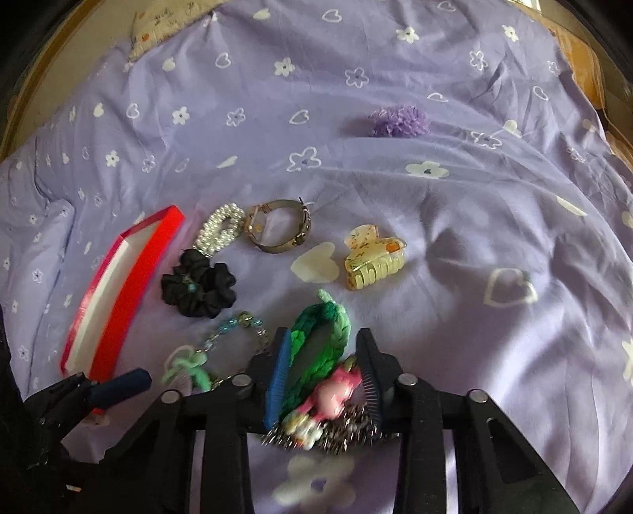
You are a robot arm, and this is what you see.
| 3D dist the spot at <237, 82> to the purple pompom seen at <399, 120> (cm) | 35.5 |
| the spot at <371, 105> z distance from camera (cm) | 31.6 |
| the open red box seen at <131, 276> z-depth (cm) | 21.3 |
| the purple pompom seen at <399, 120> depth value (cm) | 23.9 |
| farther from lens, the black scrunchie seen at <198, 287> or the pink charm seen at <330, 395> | black scrunchie |
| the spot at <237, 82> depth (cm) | 36.2 |
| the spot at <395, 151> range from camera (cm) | 23.7 |
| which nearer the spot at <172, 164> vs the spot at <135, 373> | spot at <135, 373> |
